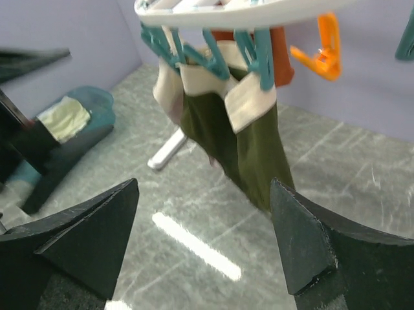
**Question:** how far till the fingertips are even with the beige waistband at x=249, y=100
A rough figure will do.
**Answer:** 12 cm ahead.

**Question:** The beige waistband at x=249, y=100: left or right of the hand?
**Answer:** Right, judging by the image.

